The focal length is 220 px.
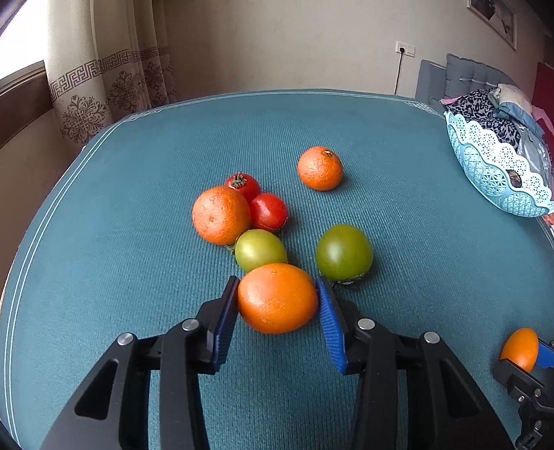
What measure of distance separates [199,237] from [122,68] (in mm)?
683

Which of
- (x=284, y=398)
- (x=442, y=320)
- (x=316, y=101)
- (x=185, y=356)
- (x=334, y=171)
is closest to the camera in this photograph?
(x=185, y=356)

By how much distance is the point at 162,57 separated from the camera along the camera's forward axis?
85.9cm

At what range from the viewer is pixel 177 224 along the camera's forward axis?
16.5cm

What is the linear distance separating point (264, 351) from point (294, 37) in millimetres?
1479

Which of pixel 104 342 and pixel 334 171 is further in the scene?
pixel 334 171

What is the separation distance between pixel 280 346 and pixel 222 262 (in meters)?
0.066

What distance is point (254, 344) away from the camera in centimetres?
11.1

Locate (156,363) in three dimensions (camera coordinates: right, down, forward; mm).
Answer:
(-44, 51, 62)

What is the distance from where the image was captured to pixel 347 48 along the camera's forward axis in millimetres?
1050

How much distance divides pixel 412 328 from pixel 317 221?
10.5cm

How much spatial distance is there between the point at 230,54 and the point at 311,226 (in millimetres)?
1347

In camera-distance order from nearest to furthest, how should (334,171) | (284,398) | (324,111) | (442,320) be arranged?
1. (284,398)
2. (442,320)
3. (334,171)
4. (324,111)

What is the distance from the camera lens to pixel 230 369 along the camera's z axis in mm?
101

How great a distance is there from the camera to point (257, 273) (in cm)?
10.7

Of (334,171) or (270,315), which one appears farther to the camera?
(334,171)

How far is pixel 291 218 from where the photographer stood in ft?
0.564

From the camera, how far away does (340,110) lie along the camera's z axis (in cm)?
33.8

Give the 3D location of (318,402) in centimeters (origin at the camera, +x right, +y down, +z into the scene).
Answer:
(2.2, 9.3, 8.9)

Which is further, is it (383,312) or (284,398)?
(383,312)

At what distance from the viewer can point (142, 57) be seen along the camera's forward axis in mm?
622

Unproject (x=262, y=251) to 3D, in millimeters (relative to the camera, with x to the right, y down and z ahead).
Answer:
(-8, 15, 125)

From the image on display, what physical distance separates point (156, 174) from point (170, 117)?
0.595 ft
